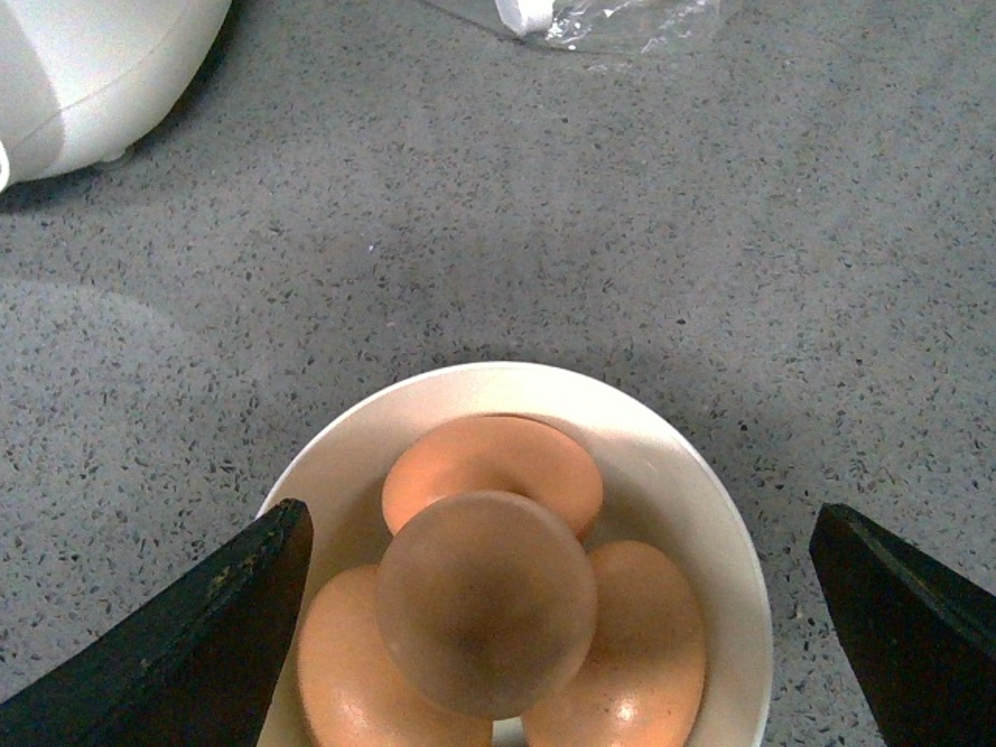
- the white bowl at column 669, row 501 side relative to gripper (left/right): right
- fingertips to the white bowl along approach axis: 40 millimeters
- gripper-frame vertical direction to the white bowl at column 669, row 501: down
